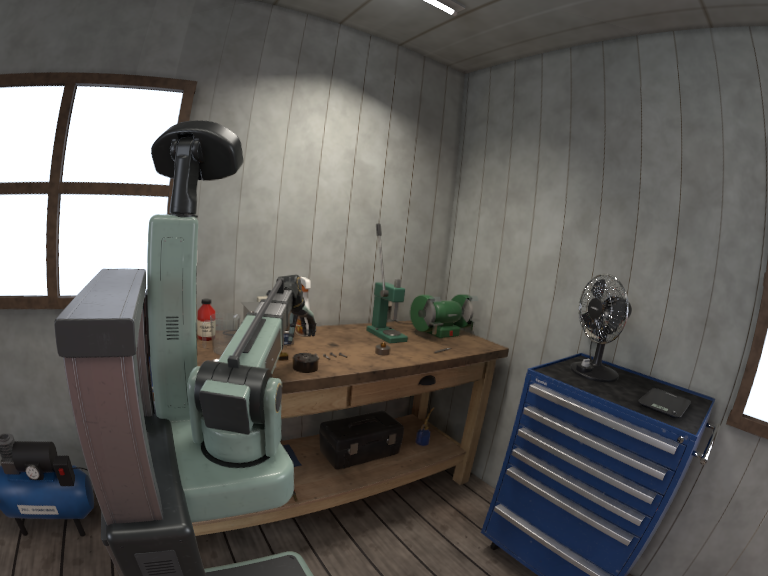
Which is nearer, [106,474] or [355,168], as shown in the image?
[106,474]

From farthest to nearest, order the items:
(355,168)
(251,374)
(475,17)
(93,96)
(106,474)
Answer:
(355,168) > (475,17) > (93,96) > (251,374) > (106,474)

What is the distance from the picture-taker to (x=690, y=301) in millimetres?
1145

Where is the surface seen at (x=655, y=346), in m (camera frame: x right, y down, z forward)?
(1.123, 0.242, 1.270)

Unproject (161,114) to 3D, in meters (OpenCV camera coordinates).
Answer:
(-0.956, -0.746, 1.309)

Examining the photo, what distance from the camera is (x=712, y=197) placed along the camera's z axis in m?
1.044

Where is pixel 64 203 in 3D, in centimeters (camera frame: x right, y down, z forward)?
(-133.1, -35.2, 115.0)

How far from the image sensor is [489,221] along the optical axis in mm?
2055

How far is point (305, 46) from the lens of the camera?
1587 millimetres

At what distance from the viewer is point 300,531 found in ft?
4.951

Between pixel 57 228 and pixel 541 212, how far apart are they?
87.80 inches

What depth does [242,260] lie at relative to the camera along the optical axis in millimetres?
1661

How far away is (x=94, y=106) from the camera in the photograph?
1.130 m

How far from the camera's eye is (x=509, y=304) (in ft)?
6.378

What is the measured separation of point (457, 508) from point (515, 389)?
2.394 ft

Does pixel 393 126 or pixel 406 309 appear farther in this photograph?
pixel 406 309

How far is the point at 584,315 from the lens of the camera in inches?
53.29

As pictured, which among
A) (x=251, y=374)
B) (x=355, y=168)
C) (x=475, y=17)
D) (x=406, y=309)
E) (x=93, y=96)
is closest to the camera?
(x=251, y=374)

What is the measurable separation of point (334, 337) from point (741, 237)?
5.984 feet

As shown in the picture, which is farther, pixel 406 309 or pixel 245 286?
pixel 406 309

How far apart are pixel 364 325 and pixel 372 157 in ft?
2.980

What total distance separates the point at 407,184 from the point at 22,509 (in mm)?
2563

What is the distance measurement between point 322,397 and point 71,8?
2.058 meters
